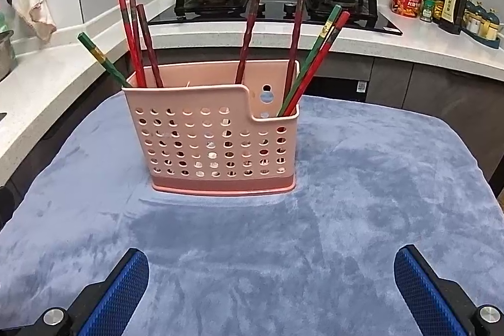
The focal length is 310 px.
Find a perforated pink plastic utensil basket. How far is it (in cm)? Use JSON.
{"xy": [211, 136], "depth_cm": 31.8}
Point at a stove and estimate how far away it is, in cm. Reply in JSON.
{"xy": [227, 5], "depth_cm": 90.5}
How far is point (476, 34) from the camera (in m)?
0.933
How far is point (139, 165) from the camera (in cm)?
41.0
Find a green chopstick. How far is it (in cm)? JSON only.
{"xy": [85, 40], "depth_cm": 23.4}
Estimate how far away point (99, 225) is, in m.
0.324
